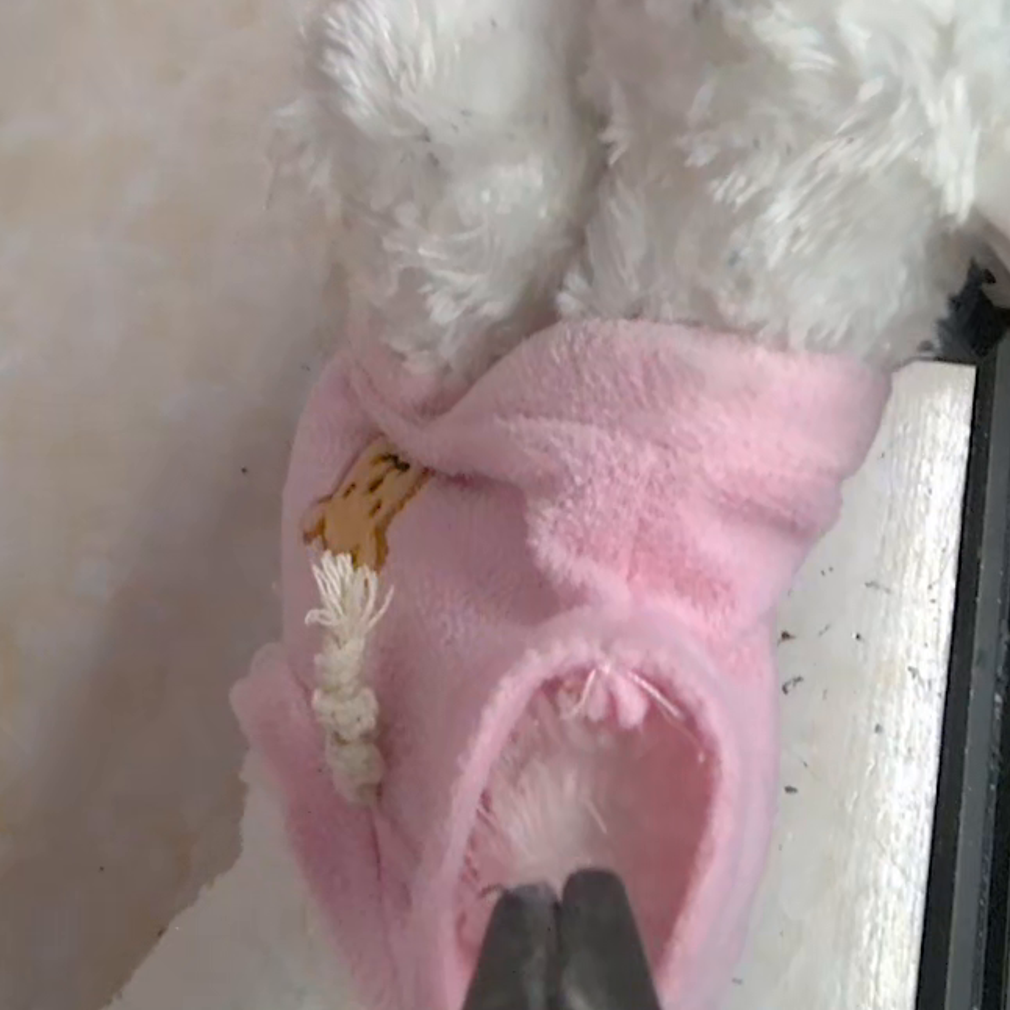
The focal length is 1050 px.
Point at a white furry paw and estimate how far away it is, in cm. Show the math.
Position in the image: (432, 130)
Edges: (306, 93), (592, 193)
Span in the image = √((592 − 306)² + (193 − 93)²) = 303 px
True span ≈ 4.6 cm
Distance = focal length × true span ÷ span in the image = 1050 × 4.6 ÷ 303 = 15.9 cm
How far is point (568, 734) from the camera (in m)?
0.133
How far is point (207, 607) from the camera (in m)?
0.360
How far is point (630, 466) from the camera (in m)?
0.145
